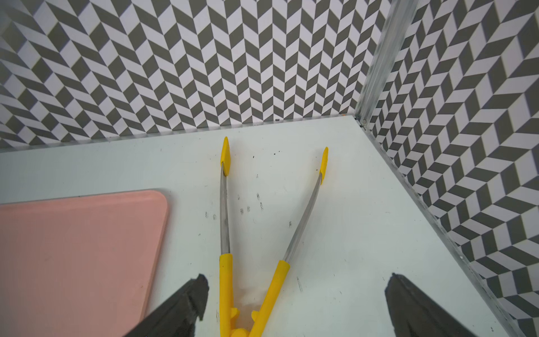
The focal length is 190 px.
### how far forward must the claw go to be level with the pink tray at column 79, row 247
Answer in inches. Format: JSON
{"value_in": 4.6}

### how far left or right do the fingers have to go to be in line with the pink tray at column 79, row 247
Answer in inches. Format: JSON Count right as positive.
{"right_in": -10.5}

